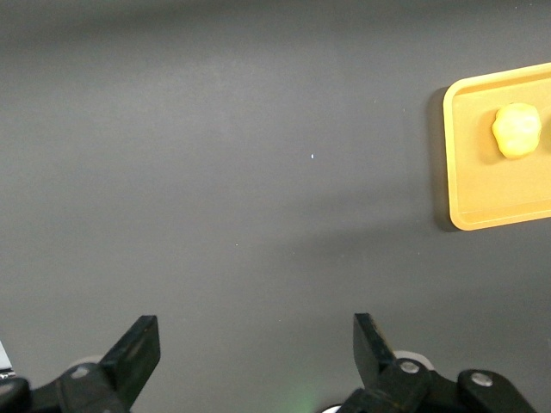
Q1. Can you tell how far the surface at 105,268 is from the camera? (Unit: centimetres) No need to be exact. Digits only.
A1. 65

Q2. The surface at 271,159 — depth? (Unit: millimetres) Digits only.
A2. 603

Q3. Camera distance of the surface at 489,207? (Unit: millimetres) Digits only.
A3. 617

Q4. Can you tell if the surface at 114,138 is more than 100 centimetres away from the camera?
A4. nope

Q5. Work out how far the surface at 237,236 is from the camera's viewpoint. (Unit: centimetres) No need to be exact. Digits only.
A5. 64

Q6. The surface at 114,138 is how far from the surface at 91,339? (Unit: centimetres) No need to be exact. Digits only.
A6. 42

